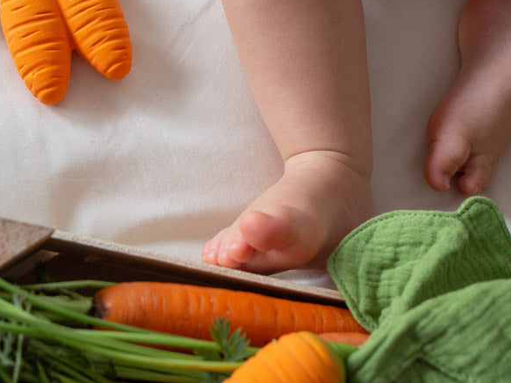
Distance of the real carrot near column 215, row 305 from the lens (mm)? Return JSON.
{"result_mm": 590}
